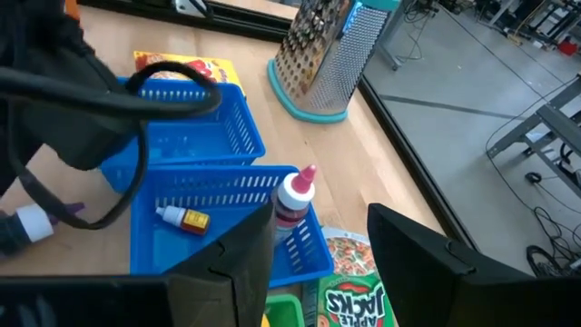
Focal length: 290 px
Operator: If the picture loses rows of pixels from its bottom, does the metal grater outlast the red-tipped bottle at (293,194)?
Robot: yes
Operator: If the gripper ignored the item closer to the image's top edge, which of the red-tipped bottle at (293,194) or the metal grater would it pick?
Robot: the red-tipped bottle
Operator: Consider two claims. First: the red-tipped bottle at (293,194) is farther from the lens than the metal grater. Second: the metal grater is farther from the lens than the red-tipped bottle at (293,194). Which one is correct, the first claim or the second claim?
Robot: the second claim
